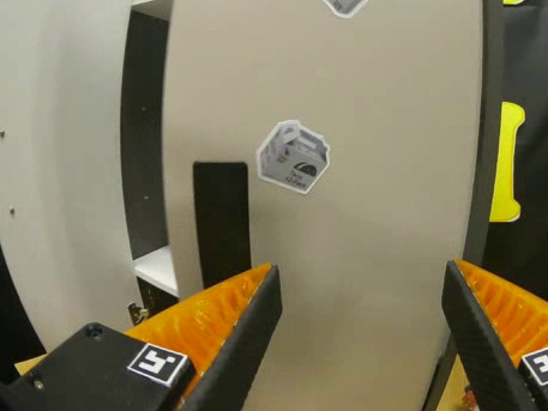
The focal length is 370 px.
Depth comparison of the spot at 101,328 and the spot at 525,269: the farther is the spot at 525,269.
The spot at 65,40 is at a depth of 14.4 in.
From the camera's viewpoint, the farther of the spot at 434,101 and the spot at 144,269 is the spot at 144,269.
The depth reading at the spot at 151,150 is 23.0 in.
